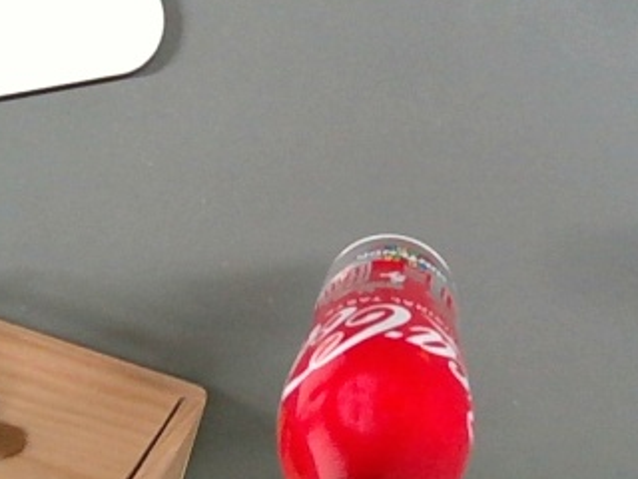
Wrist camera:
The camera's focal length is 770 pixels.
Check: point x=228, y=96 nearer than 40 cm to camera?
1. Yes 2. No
2. No
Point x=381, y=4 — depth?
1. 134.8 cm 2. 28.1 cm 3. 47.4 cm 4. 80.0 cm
3. 47.4 cm
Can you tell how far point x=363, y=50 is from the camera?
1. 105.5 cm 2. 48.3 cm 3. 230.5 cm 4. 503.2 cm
2. 48.3 cm
